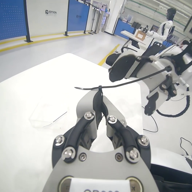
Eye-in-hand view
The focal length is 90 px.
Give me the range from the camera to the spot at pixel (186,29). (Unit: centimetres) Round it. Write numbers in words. eleven centimetres
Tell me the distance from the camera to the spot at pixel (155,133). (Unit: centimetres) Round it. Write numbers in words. one hundred twelve centimetres
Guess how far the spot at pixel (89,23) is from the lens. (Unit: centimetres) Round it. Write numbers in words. three hundred sixty-one centimetres
